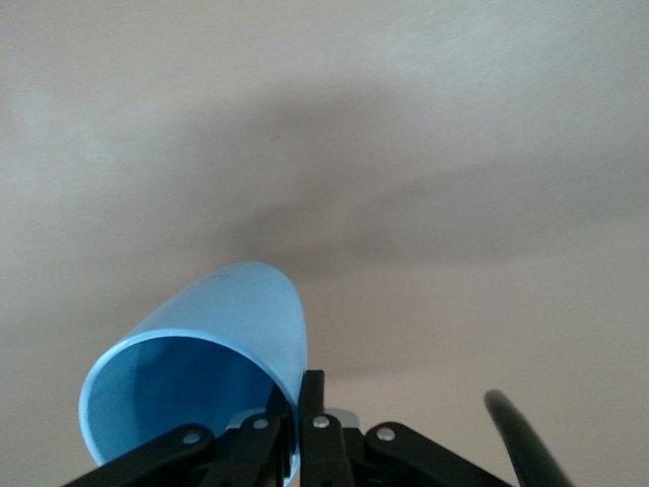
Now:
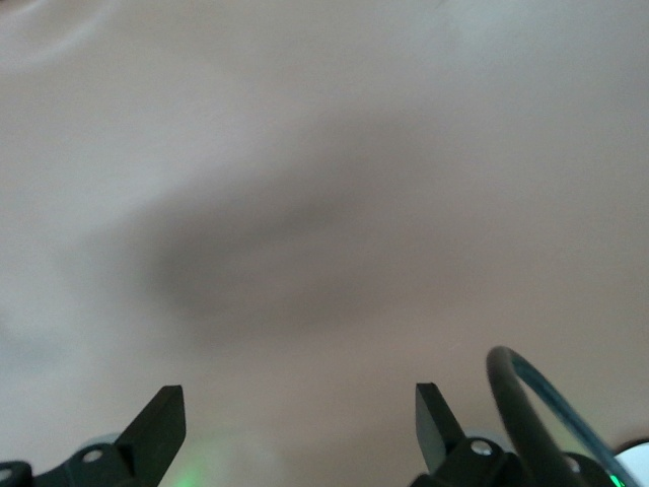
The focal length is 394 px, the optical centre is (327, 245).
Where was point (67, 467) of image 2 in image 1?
on the gripper
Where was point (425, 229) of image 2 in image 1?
hidden
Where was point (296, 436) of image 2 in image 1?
out of view
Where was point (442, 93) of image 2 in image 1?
[270, 242]
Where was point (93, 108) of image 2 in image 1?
out of view
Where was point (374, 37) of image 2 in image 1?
[185, 152]
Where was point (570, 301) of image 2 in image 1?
out of view
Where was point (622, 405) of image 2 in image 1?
out of view
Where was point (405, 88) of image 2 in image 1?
[223, 225]
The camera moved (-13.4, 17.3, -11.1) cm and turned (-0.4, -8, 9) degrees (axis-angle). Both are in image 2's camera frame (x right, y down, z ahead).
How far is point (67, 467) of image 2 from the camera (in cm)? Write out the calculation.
Match in image 1: it moves with the camera, so can't triangulate
Depth by eye ≈ 10.3 cm
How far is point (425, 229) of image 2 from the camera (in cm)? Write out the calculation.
Match in image 1: hidden, so can't triangulate
Depth by eye ≈ 51.8 cm
